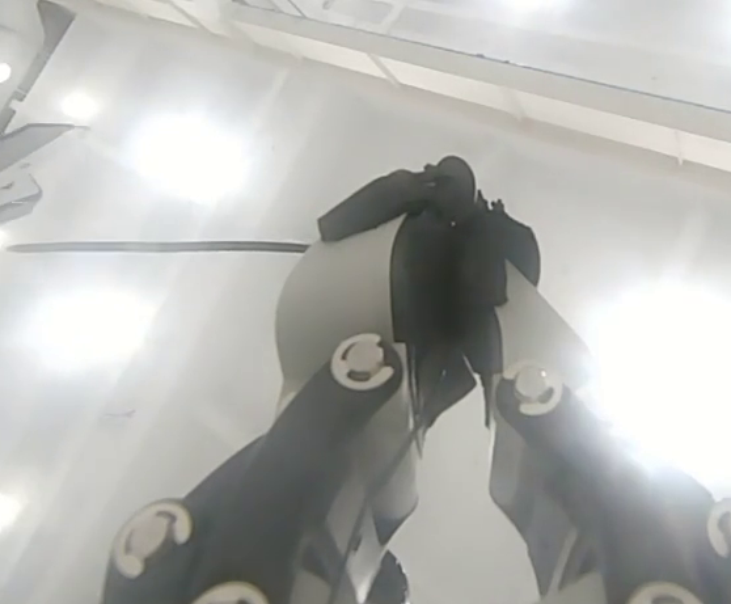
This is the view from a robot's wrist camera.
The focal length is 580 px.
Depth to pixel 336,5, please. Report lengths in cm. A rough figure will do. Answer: It's about 346 cm away.
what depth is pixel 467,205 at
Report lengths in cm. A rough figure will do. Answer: Estimated at 13 cm.
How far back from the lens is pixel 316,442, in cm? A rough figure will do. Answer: Roughly 9 cm.
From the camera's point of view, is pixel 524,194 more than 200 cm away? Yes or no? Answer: yes
